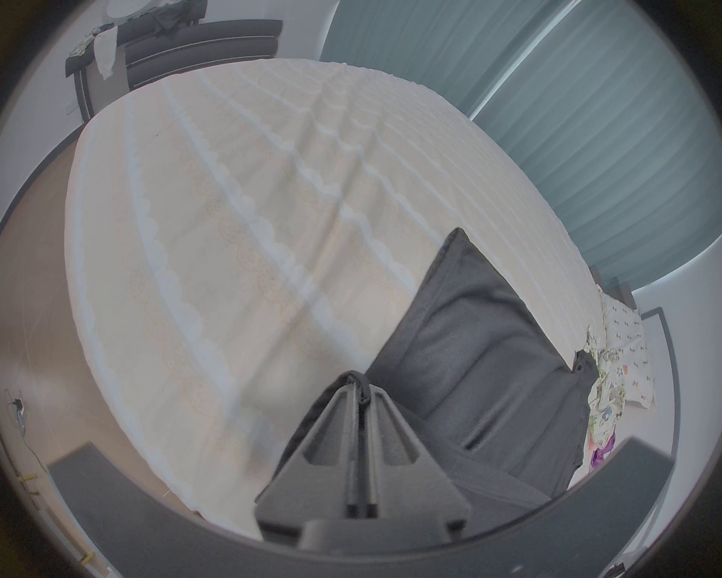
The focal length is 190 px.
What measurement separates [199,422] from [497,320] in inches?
10.65

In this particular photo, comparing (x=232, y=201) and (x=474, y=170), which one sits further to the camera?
(x=474, y=170)

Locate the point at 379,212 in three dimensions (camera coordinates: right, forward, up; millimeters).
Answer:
(19, 186, 76)

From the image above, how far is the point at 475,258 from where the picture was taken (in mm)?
201

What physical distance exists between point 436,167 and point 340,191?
0.693ft

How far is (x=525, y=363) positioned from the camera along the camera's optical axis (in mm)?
186

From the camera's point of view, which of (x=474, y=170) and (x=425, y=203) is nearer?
(x=425, y=203)

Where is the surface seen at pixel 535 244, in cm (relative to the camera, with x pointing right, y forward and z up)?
(41.1, 35.6, 10.4)

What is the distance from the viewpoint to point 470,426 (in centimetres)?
13.2

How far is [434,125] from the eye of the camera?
401 mm

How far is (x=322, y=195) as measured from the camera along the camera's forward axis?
16.8 cm

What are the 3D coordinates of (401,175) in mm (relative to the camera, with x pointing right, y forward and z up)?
(52, 229, 147)

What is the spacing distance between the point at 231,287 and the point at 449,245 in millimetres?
206

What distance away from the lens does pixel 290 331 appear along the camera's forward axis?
117 millimetres

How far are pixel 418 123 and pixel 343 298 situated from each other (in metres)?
0.466

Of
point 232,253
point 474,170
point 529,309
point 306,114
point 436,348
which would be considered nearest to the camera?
point 232,253

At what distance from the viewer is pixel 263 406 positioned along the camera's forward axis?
3.75 inches

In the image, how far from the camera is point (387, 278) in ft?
0.528

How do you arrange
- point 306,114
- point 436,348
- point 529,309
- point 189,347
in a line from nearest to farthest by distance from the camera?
point 189,347, point 436,348, point 306,114, point 529,309

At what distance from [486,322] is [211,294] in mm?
238

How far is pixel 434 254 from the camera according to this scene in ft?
0.638

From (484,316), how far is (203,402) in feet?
0.797

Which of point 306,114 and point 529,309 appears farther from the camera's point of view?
point 529,309
